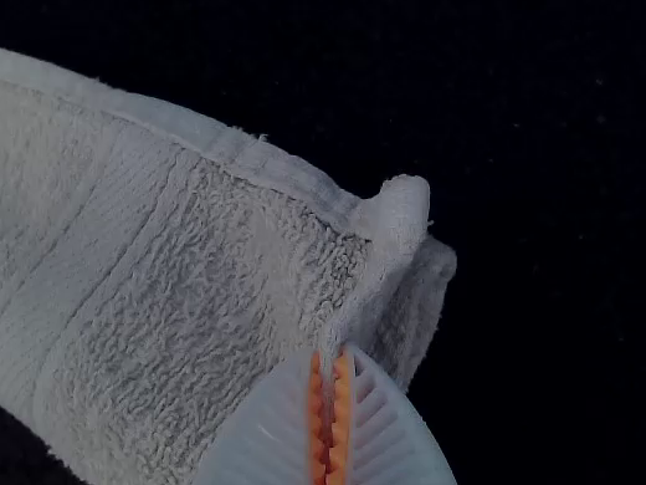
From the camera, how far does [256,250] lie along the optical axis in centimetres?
13.9

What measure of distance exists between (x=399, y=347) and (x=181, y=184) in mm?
58

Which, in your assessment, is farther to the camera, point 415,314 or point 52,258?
point 52,258

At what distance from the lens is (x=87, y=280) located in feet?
0.490

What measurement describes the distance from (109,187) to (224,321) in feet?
0.144

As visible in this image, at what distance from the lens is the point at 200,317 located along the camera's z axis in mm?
141

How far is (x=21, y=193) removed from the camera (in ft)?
0.532

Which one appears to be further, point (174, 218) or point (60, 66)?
point (60, 66)

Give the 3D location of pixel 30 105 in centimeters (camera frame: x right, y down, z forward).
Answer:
(-7.8, -3.7, 16.6)

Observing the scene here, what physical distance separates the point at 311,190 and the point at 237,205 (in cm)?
1.6

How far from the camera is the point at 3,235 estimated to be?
0.160 metres

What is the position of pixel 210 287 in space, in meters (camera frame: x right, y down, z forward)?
(-0.023, 0.009, 0.141)

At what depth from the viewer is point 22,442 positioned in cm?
18.2

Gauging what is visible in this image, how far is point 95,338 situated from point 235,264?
3.7 centimetres

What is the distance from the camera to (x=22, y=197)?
162 millimetres

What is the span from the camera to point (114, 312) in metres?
0.145

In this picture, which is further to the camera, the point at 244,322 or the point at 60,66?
the point at 60,66

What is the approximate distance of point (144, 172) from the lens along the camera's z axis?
15.0 cm

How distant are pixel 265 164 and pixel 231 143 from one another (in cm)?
1.0

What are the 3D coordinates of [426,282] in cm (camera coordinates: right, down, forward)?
(2.0, 0.8, 13.3)

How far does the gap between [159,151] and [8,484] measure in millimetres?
122
